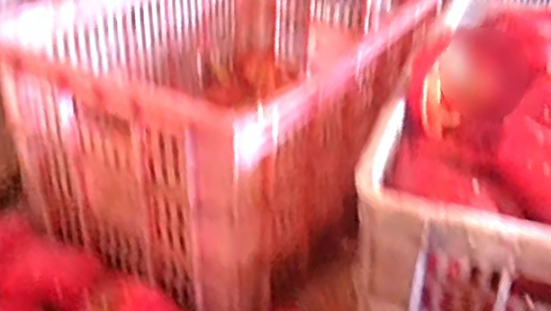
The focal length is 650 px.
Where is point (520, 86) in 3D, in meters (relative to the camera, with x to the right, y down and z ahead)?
(0.240, -0.067, 0.625)

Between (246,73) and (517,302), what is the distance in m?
0.664

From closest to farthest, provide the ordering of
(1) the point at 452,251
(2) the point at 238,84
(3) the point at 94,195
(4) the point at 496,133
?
(1) the point at 452,251 < (4) the point at 496,133 < (3) the point at 94,195 < (2) the point at 238,84

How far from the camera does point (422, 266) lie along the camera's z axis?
512 millimetres

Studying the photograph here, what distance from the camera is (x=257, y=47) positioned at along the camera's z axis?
1.100 metres

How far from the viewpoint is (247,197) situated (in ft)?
2.046

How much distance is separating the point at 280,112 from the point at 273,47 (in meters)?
0.540

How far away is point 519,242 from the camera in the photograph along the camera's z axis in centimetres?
46.5

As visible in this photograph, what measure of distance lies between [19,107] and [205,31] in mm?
376

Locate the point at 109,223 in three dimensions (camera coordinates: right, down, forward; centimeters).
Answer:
(-18.6, 7.6, 75.2)

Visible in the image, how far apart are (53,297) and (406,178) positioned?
0.382 m

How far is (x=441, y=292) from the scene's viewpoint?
0.520 m

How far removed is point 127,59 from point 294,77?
33.0 cm

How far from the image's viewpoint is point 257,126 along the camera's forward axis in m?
0.581

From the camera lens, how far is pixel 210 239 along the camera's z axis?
0.650 m

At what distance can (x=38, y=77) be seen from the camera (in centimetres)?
68.2

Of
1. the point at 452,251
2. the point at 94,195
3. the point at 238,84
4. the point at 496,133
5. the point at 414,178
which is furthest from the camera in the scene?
the point at 238,84

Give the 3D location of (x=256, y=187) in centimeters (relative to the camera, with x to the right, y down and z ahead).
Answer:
(-1.8, 3.1, 62.3)

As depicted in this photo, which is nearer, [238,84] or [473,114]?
[473,114]

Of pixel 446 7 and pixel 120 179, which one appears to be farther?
pixel 446 7

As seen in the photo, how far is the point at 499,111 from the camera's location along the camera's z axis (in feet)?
2.121

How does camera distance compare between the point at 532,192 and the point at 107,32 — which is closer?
the point at 532,192

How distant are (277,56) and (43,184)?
0.490 m
